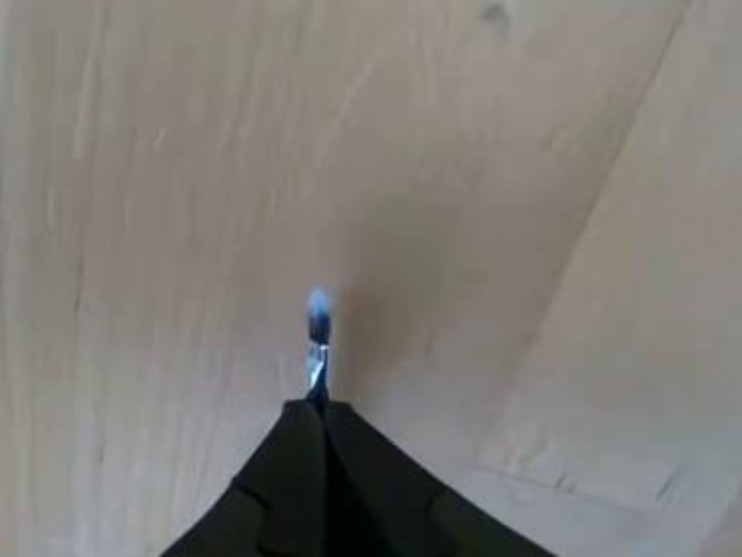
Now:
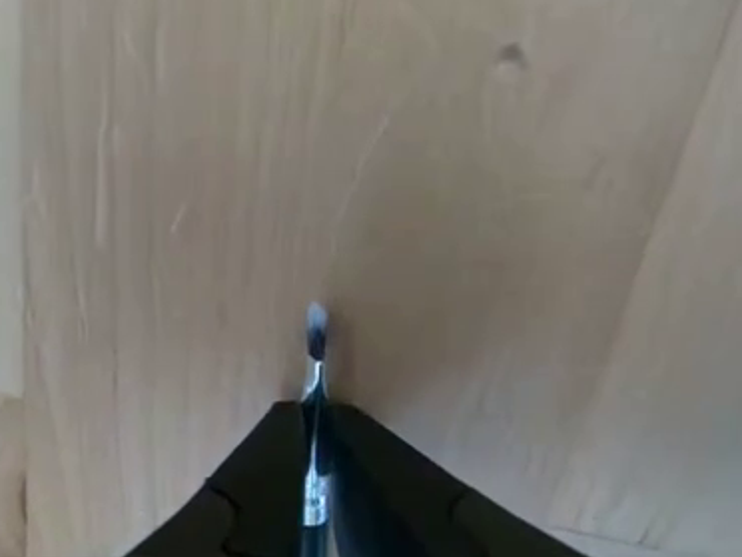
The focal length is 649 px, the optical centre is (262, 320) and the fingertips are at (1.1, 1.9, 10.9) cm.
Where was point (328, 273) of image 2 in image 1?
[301, 211]
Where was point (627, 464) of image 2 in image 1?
[550, 415]
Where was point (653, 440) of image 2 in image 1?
[578, 393]
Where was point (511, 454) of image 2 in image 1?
[448, 401]
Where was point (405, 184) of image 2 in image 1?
[386, 129]
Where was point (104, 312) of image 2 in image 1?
[79, 232]
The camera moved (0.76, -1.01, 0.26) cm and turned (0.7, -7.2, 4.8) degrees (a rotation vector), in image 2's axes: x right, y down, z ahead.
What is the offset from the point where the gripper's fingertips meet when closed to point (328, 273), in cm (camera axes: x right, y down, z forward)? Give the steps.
In image 1: (301, 211)
Lens distortion: small
Corrected for the turn = (301, 211) rotated by (-0.7, 7.2, -4.8) degrees = (375, 211)
Disparity in y = 211 - 273 = -62 px
Pixels from centre = 211 - 320 = -109 px
Depth = (focal length * move down - pixels from centre * move ahead) / disparity = (649 * (-1.01) - (-109) * 0.26) / (-62) = (-655.49 - (-28.34)) / (-62) = -627.15 / (-62) = 10.1 cm
Right of the camera = (x - centre x) * depth / focal length = (328 - 262) * 10.1 / 649 = 1.0 cm
Down from the camera = (y - centre y) * depth / focal length = (273 - 320) * 10.1 / 649 = -0.7 cm
From the fingertips = (right, down, depth) - fingertips = (1.0, -0.7, 10.1) - (1.1, 1.9, 10.9) = (-0.1, -2.6, -0.8) cm
Would closing now pinch that exact spot? no
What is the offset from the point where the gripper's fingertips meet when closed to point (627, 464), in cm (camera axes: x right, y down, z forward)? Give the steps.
In image 1: (550, 415)
Lens distortion: small
Corrected for the turn = (550, 415) rotated by (-0.7, 7.2, -4.8) degrees = (663, 400)
Disparity in y = 400 - 464 = -64 px
Pixels from centre = 400 - 320 = 80 px
Depth = (focal length * move down - pixels from centre * move ahead) / disparity = (649 * (-1.01) - 80 * 0.26) / (-64) = (-655.49 - 20.8) / (-64) = -676.29 / (-64) = 10.6 cm
Right of the camera = (x - centre x) * depth / focal length = (627 - 262) * 10.6 / 649 = 6.0 cm
Down from the camera = (y - centre y) * depth / focal length = (464 - 320) * 10.6 / 649 = 2.4 cm
From the fingertips = (right, down, depth) - fingertips = (6.0, 2.4, 10.6) - (1.1, 1.9, 10.9) = (4.9, 0.5, -0.3) cm
Would closing now pinch that exact spot? maybe
